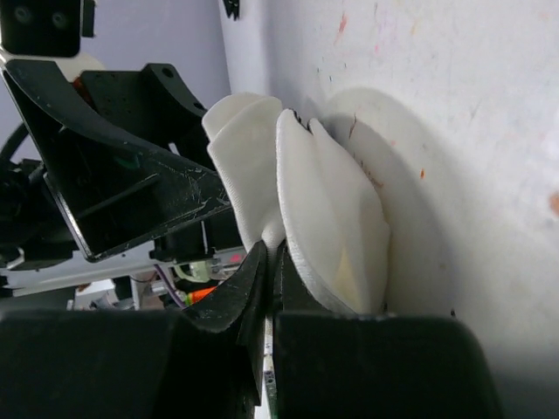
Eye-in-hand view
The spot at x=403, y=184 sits 68 mm from the camera.
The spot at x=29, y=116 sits 156 mm from the camera.
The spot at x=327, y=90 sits 104 mm from the camera.
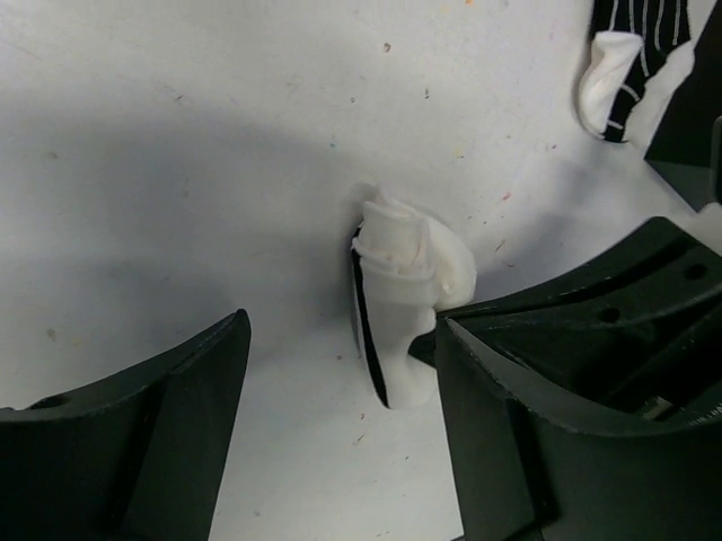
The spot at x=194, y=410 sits 101 mm from the camera.
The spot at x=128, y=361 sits 142 mm from the camera.
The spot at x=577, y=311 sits 177 mm from the camera.
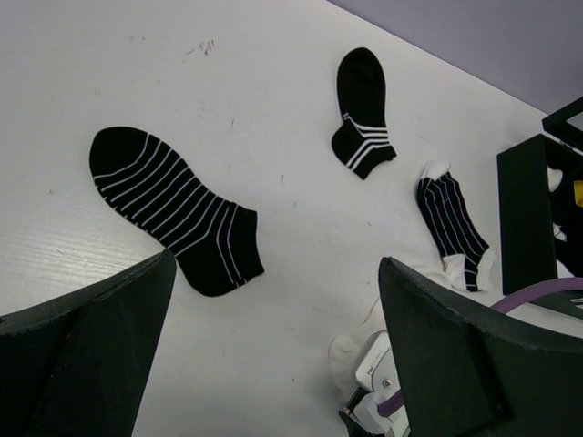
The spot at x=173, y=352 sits 329 mm from the camera.
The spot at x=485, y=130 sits 604 mm from the camera.
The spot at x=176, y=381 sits 324 mm from the camera.
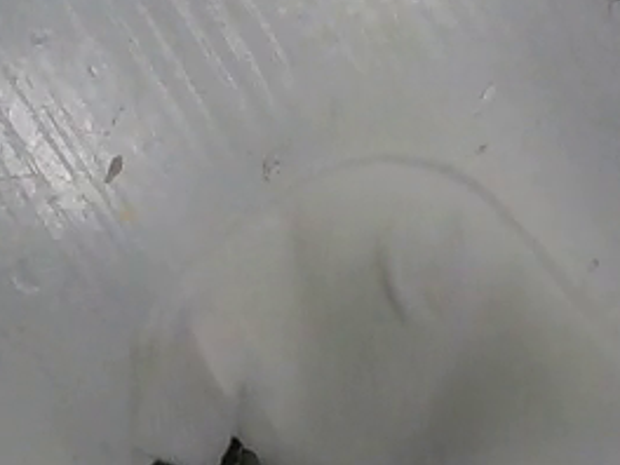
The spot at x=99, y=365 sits 148 mm from the camera.
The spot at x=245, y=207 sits 144 mm from the camera.
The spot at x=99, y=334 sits 147 mm from the camera.
